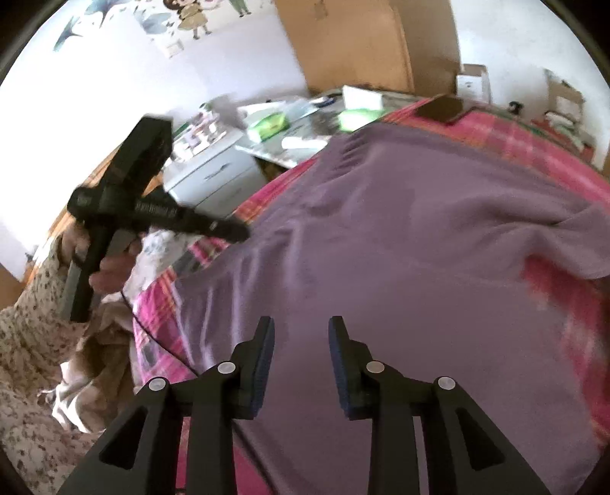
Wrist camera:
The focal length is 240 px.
From the lens, the spot at pixel column 345, row 309 is about 17.1 centimetres away.
Going straight from the spot at pixel column 270, row 82 to the spot at pixel column 490, row 249 covers 155.2 centimetres.
Between the spot at pixel column 270, row 82 and the spot at pixel column 268, row 425, the object deeper in the scene is the spot at pixel column 270, row 82.
The estimated depth of the spot at pixel column 125, row 240 from the camera is 17.3 centimetres.
The 3D distance between the spot at pixel column 355, row 230 and the spot at pixel column 284, row 211 comes to 8.4 centimetres.
The spot at pixel column 355, row 230 sits 20.2 centimetres from the camera.
Along the camera's viewing axis, the spot at pixel column 490, row 249 is 14.3 centimetres out.
The depth of the spot at pixel column 284, row 211 is 24.7 centimetres.
